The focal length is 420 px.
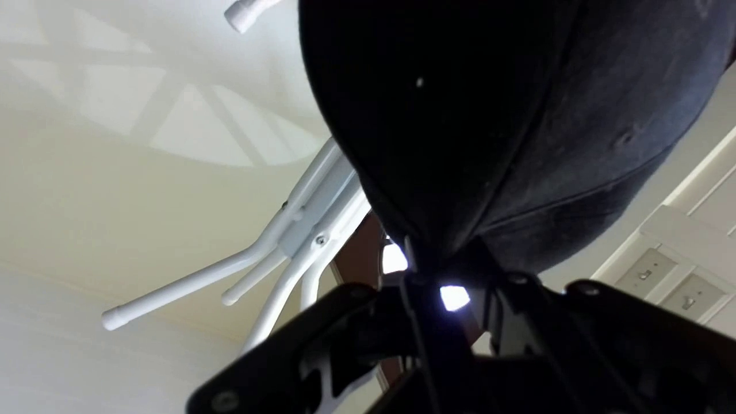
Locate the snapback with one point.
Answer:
(517, 132)

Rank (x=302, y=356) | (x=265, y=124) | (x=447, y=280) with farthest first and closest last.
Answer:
(x=265, y=124) → (x=447, y=280) → (x=302, y=356)

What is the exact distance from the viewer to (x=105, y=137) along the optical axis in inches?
54.90

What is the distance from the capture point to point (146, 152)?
1453mm

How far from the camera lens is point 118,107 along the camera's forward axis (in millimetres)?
1355

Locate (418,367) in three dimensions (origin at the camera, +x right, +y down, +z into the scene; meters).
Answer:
(0.010, 0.035, 0.093)

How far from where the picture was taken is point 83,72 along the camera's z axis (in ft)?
4.20

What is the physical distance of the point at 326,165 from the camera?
35.9cm

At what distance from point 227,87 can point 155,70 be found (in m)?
0.22

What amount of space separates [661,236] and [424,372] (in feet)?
3.53

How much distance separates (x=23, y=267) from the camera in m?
1.54

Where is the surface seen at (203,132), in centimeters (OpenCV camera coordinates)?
(-58.1, -27.0, 145.9)

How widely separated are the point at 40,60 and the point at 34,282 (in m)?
0.80

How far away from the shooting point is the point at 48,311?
1.46m

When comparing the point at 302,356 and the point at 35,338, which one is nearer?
the point at 302,356

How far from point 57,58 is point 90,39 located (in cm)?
11.5

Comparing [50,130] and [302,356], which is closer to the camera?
[302,356]

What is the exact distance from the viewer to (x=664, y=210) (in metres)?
0.95
